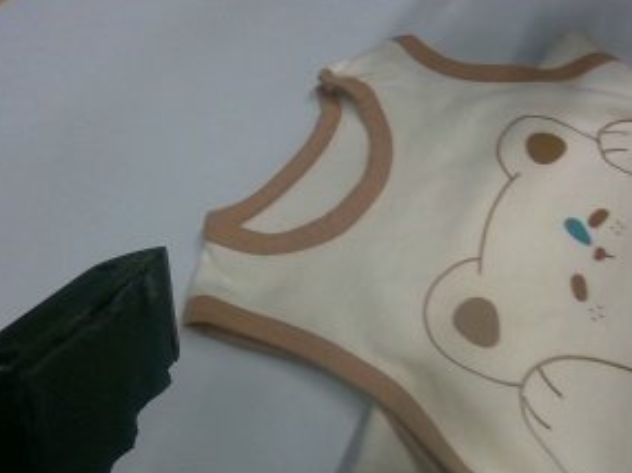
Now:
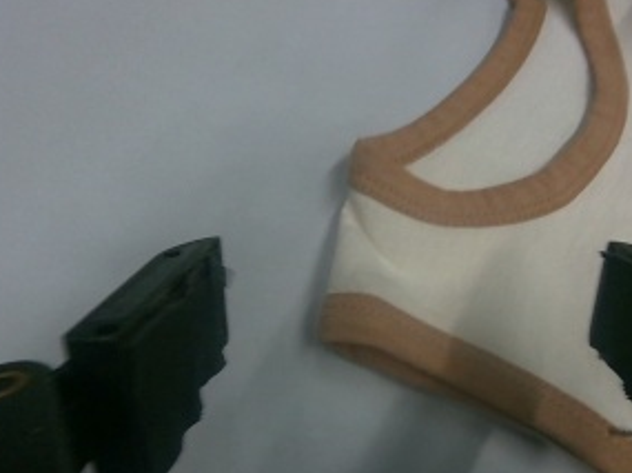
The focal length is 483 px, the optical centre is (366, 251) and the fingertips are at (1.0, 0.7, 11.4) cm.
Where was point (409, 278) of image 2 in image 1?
[239, 286]
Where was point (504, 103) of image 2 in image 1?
[310, 176]
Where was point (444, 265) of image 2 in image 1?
[260, 276]
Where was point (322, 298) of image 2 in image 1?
[186, 301]
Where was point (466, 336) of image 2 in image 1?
[269, 314]
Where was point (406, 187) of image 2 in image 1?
[241, 236]
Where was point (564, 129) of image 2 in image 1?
[349, 187]
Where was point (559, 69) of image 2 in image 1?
[350, 149]
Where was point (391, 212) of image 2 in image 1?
[230, 250]
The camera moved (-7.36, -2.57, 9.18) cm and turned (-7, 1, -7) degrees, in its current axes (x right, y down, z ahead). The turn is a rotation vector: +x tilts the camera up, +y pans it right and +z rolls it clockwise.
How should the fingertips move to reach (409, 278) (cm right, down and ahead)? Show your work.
Same point in image 1: (239, 286)
Lens distortion: small
With the camera's turn undone = (239, 286) rotated by (7, -1, 7) degrees = (230, 211)
Disparity in x = 230 - 409 = -179 px
Pixels from centre = 230 - 366 = -136 px
Depth = (focal length * move right - pixels from centre * move ahead) / disparity = (483 * (-7.36) - (-136) * 9.18) / (-179) = (-3554.88 - (-1248.48)) / (-179) = -2306.4 / (-179) = 12.9 cm
Right of the camera = (x - centre x) * depth / focal length = (409 - 366) * 12.9 / 483 = 1.1 cm
Down from the camera = (y - centre y) * depth / focal length = (278 - 251) * 12.9 / 483 = 0.7 cm
Offset = (right, down, depth) - fingertips = (1.1, 0.7, 12.9) - (1.0, 0.7, 11.4) = (0.1, 0.0, 1.5) cm
Between the fingers? maybe
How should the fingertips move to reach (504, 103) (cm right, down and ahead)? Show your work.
Same point in image 1: (310, 176)
Lens distortion: small
With the camera's turn undone = (310, 176) rotated by (7, -1, 7) degrees = (313, 107)
Disparity in x = 313 - 504 = -191 px
Pixels from centre = 313 - 366 = -53 px
Depth = (focal length * move right - pixels from centre * move ahead) / disparity = (483 * (-7.36) - (-53) * 9.18) / (-191) = (-3554.88 - (-486.54)) / (-191) = -3068.34 / (-191) = 16.1 cm
Right of the camera = (x - centre x) * depth / focal length = (504 - 366) * 16.1 / 483 = 4.6 cm
Down from the camera = (y - centre y) * depth / focal length = (103 - 251) * 16.1 / 483 = -4.9 cm
Offset = (right, down, depth) - fingertips = (4.6, -4.9, 16.1) - (1.0, 0.7, 11.4) = (3.6, -5.6, 4.7) cm
Between the fingers? no
